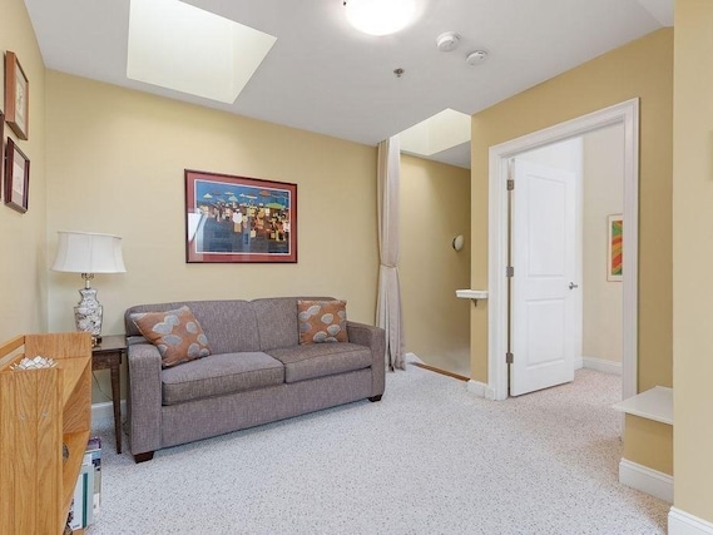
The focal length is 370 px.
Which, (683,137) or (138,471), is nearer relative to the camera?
(683,137)

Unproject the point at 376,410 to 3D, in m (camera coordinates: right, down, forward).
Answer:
(0.16, 1.11, 2.91)

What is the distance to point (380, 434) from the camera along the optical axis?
248 centimetres

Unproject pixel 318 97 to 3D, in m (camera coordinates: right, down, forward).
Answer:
(-0.29, -1.35, 2.99)

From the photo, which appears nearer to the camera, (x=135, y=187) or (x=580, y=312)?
(x=135, y=187)

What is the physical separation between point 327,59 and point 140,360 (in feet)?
7.04

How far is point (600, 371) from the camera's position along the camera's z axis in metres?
3.93

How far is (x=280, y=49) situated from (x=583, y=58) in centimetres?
195

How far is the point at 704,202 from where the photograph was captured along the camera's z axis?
54.8 inches

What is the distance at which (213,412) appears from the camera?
2348 millimetres

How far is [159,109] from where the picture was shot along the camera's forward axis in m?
3.04

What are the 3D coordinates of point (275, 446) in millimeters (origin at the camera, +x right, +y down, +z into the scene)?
(-497, 1105, 2339)

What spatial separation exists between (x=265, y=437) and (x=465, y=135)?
3464 millimetres

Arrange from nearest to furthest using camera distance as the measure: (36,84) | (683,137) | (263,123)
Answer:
(683,137) < (36,84) < (263,123)

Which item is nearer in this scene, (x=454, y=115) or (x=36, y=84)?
(x=36, y=84)

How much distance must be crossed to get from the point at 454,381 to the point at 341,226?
1930mm

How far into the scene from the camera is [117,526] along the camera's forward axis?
1635 mm

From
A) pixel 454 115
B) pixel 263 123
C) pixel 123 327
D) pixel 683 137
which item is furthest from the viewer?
pixel 454 115

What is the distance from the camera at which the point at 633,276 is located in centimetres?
214

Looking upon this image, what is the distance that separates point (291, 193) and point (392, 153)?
1219mm

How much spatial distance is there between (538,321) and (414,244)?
5.65 ft

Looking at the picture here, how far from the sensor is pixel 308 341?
3159 millimetres

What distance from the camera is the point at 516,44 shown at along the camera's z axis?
2.24 m
